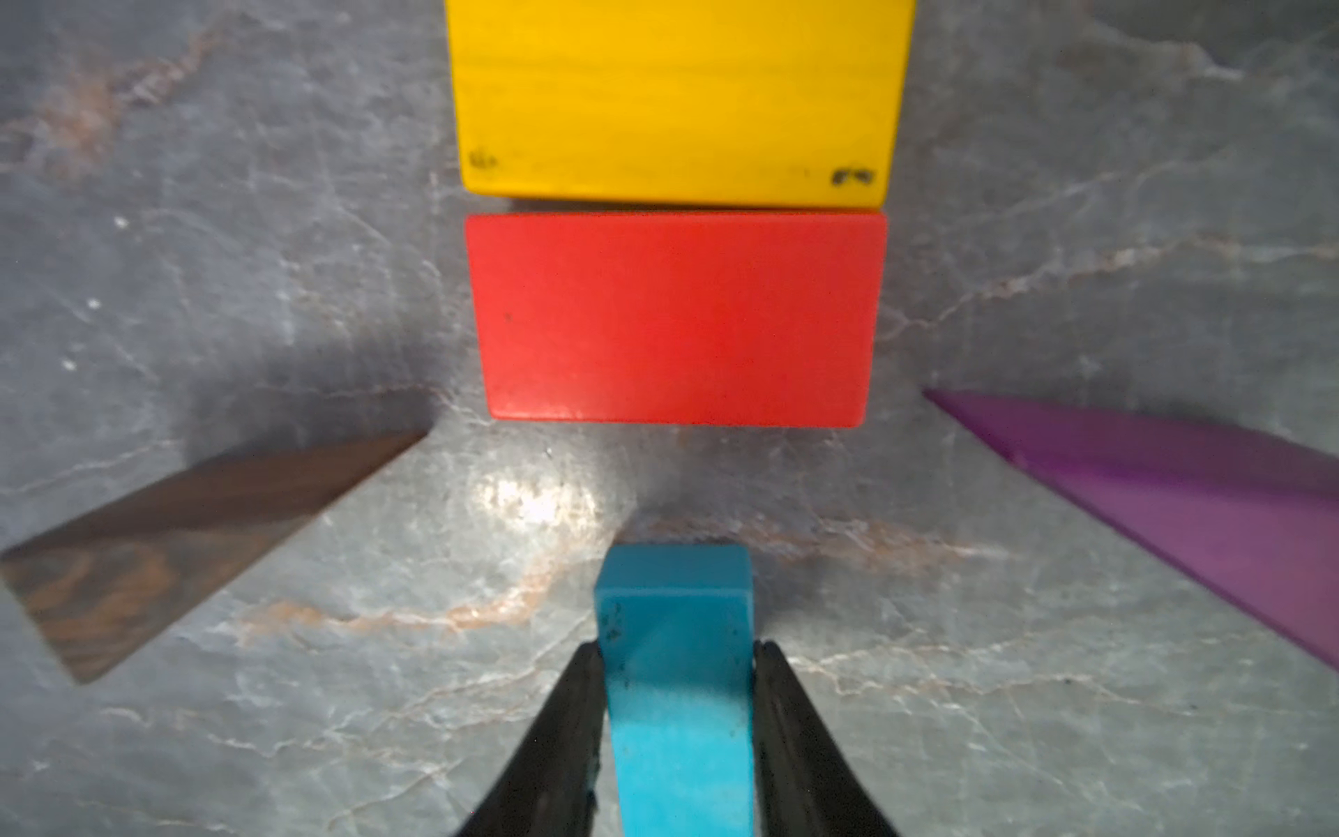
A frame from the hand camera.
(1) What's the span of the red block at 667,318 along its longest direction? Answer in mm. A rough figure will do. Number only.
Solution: 60
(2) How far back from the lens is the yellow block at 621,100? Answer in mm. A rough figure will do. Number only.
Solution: 64
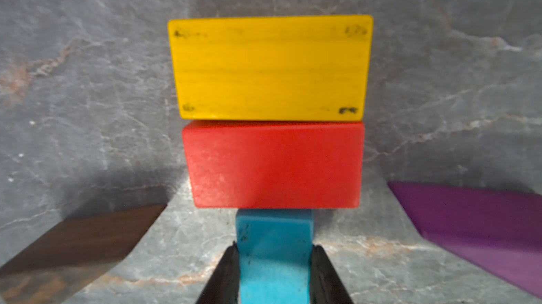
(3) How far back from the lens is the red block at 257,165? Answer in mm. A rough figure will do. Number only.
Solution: 80
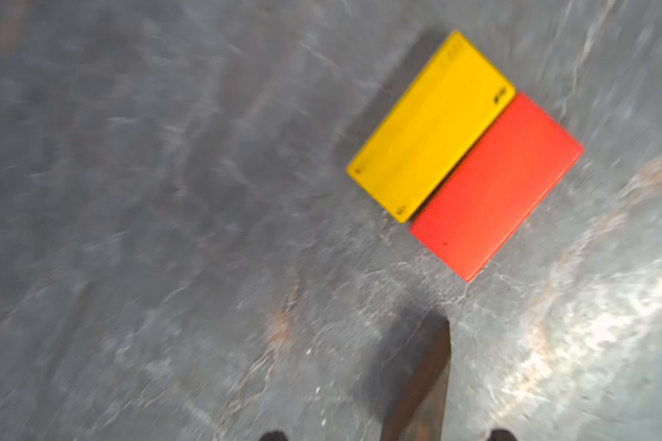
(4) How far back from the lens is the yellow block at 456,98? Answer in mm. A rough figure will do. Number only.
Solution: 135
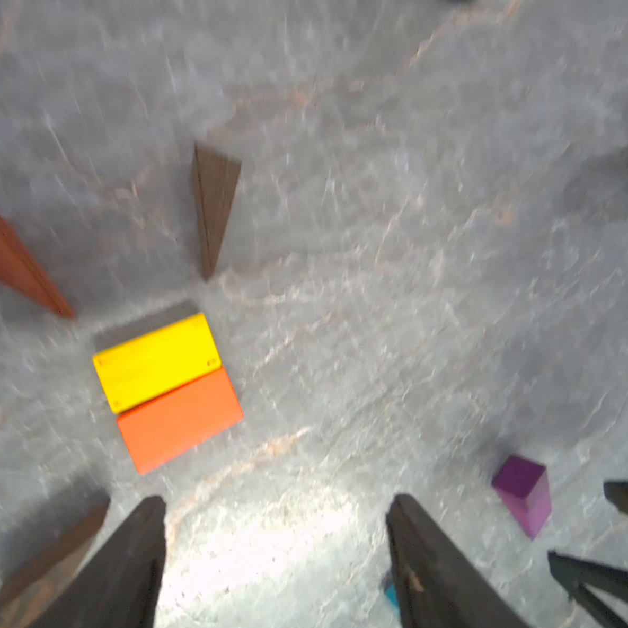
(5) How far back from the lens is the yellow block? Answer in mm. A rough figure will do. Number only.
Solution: 184
